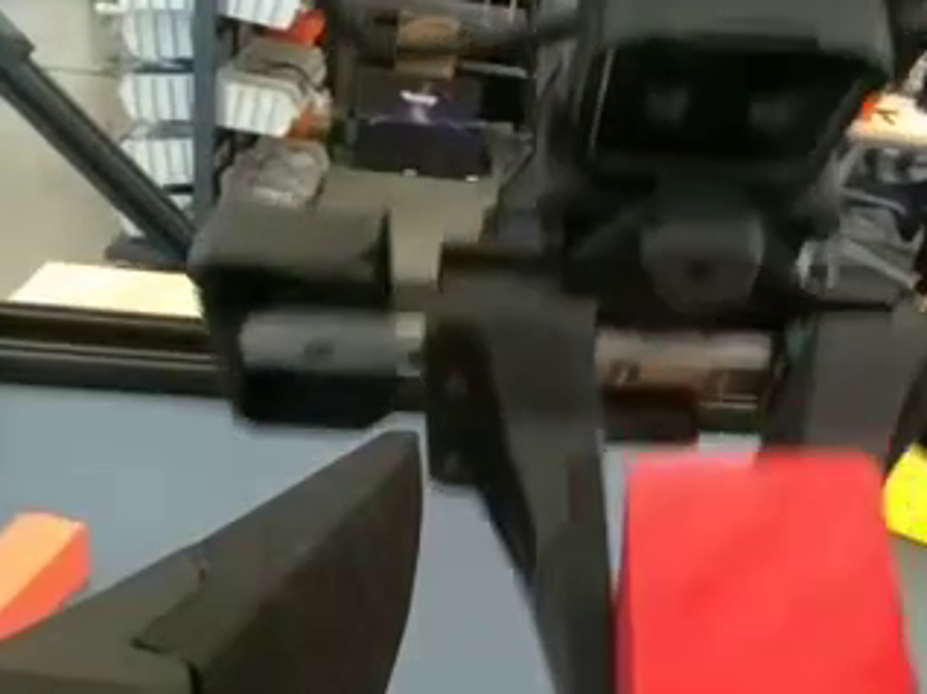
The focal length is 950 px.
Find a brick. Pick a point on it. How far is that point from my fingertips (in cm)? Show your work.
Where the fingertips would meet: at (678, 466), depth ≈ 10.9 cm
Brick: at (762, 616), depth ≈ 10.0 cm
Forward = object depth − fingertip depth = 10.0 − 10.9 = -0.9 cm
Right of the fingertips ≈ 0.8 cm
Down from the fingertips ≈ 1.4 cm
Total distance = √(forward² + right² + down²) = √((-0.9)² + 0.8² + 1.4²) = 1.8 cm
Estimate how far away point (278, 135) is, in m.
2.605
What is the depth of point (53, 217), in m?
2.752
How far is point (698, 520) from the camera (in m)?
0.104
